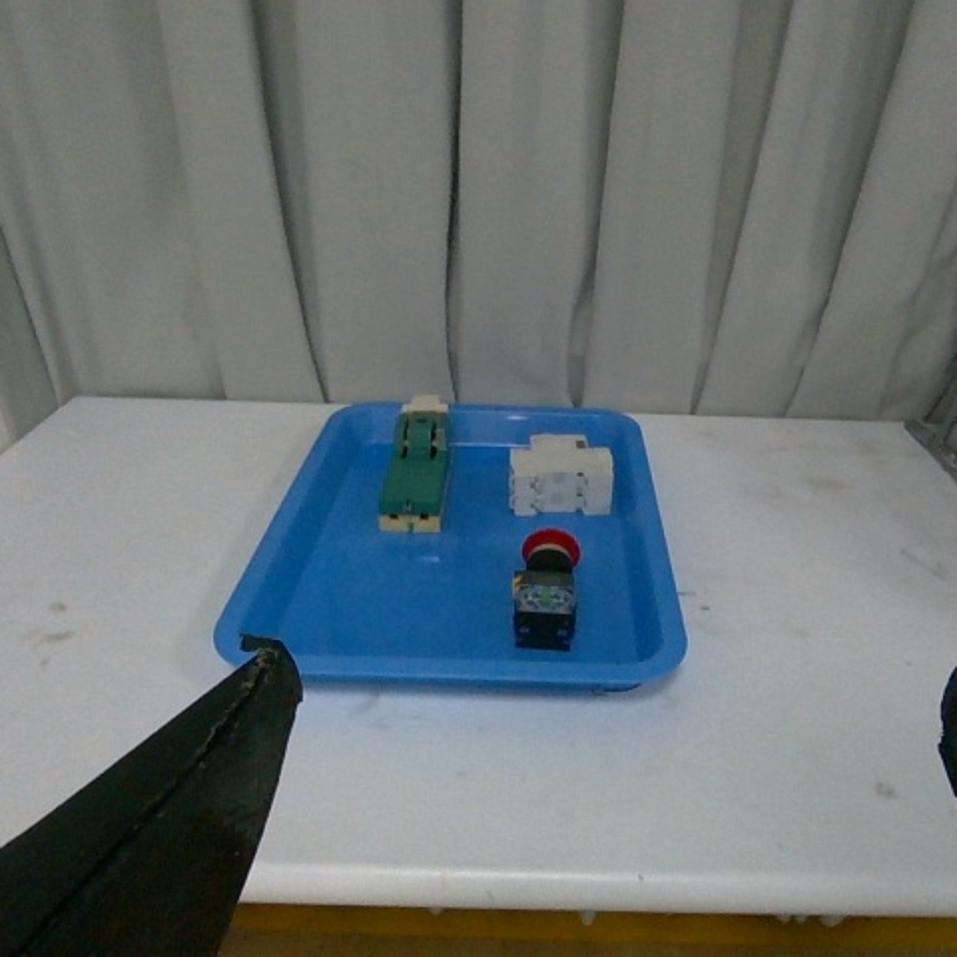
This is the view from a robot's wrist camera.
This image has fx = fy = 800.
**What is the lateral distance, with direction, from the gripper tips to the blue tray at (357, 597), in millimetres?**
For the blue tray at (357, 597): 122 mm to the left.

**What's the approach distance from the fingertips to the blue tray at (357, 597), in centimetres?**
33.5 cm forward.

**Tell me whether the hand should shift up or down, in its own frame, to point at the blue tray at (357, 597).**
In the gripper's own frame, pointing straight at the blue tray at (357, 597) requires the gripper to move down.

